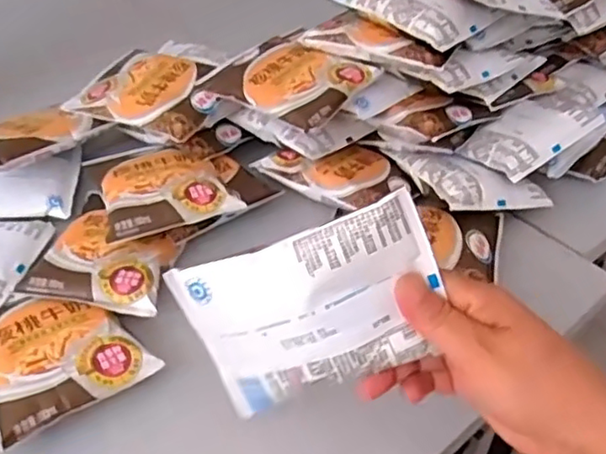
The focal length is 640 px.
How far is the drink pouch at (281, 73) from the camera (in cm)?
54.3
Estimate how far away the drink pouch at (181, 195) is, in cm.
49.7
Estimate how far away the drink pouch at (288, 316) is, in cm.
33.7
